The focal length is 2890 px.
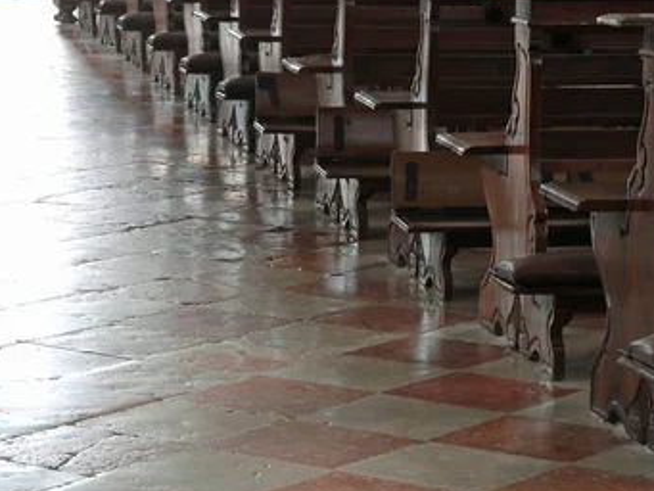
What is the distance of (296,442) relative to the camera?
594cm

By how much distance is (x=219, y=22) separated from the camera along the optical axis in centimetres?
1258

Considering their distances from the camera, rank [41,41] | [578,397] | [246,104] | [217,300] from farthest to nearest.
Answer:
[41,41], [246,104], [217,300], [578,397]

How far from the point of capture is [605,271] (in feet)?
20.6

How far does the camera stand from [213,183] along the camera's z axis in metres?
10.7

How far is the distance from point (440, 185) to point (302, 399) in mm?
1757

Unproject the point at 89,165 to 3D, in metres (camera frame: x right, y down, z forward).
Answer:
(-0.93, -0.31, 11.30)

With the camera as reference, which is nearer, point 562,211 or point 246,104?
point 562,211

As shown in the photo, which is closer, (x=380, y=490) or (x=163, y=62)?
(x=380, y=490)

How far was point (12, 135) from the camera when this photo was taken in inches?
492

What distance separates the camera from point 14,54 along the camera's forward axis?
17010 mm

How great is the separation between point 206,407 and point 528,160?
1.27 m

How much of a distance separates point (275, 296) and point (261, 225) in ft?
5.07

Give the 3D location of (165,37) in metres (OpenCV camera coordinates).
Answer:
(-0.79, -1.02, 14.15)

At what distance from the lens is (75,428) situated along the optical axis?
19.9ft

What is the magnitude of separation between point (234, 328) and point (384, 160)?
75.5 inches

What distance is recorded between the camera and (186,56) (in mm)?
13608

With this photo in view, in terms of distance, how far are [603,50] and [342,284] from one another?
1.43m

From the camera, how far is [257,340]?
23.8 ft

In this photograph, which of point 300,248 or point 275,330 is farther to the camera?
point 300,248

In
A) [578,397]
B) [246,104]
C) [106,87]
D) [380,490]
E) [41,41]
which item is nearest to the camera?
[380,490]

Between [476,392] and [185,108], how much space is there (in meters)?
7.35

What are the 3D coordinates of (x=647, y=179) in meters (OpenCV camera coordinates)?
(0.66, -0.14, 5.92)
